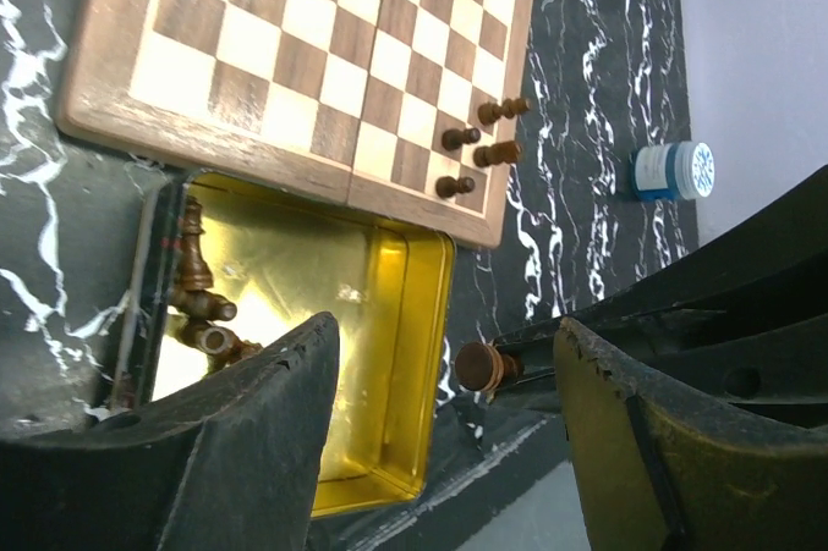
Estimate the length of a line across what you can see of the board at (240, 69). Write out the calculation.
Actual size: about 25.3 cm
Endpoints: (73, 47), (482, 102)
Size in the image = sqrt((482 - 73)^2 + (102 - 47)^2) = 413 px
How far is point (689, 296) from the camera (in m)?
0.16
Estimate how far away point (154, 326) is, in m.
0.23
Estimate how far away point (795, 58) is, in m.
0.64
